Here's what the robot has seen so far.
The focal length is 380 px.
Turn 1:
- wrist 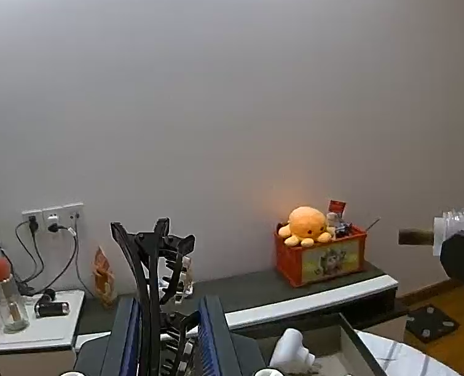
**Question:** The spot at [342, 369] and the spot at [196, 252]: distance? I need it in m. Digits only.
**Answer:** 1.04

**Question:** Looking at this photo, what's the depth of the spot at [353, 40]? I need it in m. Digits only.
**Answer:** 1.50

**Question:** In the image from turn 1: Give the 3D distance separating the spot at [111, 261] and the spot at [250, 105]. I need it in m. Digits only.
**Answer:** 0.80

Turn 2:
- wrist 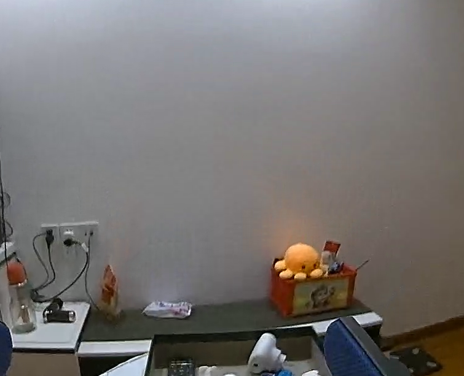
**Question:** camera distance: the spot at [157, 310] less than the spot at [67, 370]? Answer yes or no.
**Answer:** No.

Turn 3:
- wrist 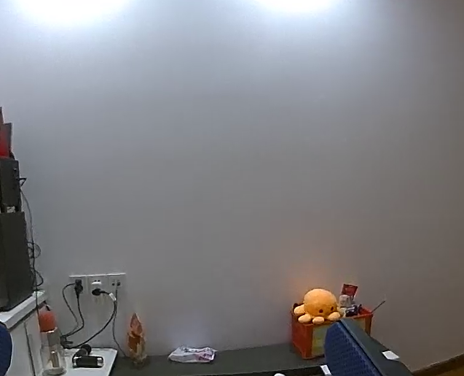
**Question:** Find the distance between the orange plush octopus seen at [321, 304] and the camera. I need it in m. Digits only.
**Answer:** 1.46

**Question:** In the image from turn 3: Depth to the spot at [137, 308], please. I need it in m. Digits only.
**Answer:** 1.54

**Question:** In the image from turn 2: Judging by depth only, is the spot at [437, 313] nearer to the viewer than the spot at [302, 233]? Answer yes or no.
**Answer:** No.

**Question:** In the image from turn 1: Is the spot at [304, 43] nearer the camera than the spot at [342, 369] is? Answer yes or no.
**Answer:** No.

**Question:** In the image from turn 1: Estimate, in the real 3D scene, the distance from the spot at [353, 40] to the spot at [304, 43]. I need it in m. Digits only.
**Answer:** 0.25

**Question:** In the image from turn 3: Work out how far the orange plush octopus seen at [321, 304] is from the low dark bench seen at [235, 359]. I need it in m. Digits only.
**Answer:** 0.43

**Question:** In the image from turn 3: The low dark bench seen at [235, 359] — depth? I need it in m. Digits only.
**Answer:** 1.49

